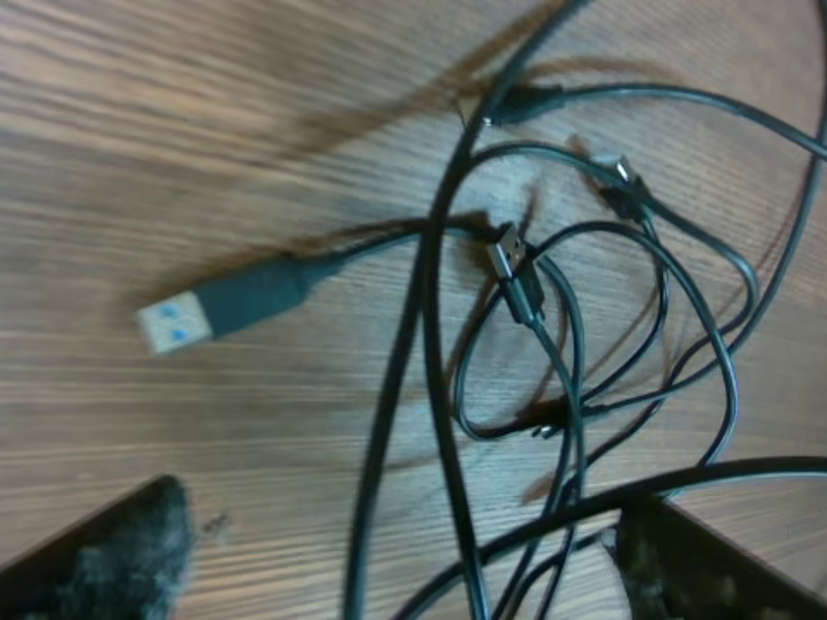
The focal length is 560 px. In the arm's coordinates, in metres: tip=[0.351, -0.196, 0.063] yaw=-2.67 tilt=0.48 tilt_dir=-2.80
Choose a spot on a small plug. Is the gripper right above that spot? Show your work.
Small plug: at (517, 276)
Where the gripper would land: (281, 312)
Error right in the picture ≈ 0.076 m
Error up in the picture ≈ -0.003 m
Picture right, in the arm's axes = (cos(yaw), sin(yaw)) = (cos(-2.67), sin(-2.67)) = (-0.891, -0.454)
Picture up, in the arm's axes = (-sin(yaw), cos(yaw)) = (0.454, -0.891)
Move = error right × picture right + error up × picture up = 0.076 × (-0.891, -0.454) + (-0.003) × (0.454, -0.891) = (-0.069, -0.032) m
New position = tip + move = (0.351, -0.196) + (-0.069, -0.032) = (0.282, -0.228) m
Distance to move = √((-0.069)² + (-0.032)²) = 0.076 m
Lined up (within 0.02 m)? 0.076 ≥ 0.02, so no
